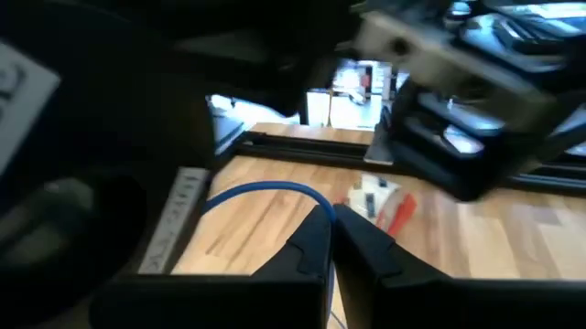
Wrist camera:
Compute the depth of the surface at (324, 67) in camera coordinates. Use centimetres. It's about 8.2 cm away.
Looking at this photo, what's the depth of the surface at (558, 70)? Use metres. Around 0.068 m.
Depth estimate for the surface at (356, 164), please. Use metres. Roughly 0.568 m from the viewpoint.
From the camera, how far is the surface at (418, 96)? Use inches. Approximately 3.6 in.
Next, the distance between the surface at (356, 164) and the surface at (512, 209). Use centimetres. Close to 25.5 cm.
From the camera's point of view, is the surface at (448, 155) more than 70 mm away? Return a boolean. true
